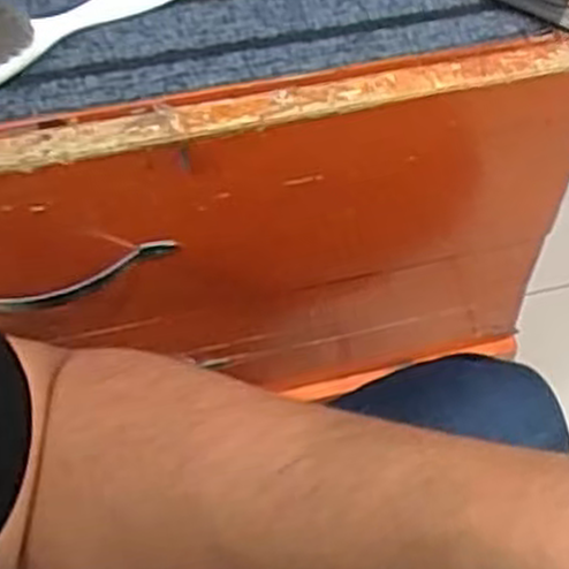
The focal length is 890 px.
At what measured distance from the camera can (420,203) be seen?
1.700 feet

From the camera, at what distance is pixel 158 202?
46.2 cm

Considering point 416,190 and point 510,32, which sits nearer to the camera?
point 510,32

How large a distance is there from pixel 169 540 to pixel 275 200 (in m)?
0.211

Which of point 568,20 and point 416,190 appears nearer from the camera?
point 568,20

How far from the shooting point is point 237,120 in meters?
0.414

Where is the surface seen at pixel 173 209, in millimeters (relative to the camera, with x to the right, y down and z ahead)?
(-56, -40, 472)

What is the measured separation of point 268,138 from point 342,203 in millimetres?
91

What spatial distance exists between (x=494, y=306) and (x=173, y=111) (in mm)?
368

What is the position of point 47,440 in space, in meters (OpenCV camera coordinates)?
(-0.079, 0.051, 0.341)

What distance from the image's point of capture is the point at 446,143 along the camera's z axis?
45.9cm

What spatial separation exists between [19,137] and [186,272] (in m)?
0.150

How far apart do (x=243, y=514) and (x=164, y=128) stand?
0.187 metres

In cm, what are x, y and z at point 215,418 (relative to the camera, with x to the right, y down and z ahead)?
(-2.1, 4.3, 31.7)

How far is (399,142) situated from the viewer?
0.448 metres

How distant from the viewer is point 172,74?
422 mm

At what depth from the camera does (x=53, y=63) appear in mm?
428

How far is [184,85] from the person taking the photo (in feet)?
1.382

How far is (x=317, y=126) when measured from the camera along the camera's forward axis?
41.9 centimetres

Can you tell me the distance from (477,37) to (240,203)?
152mm
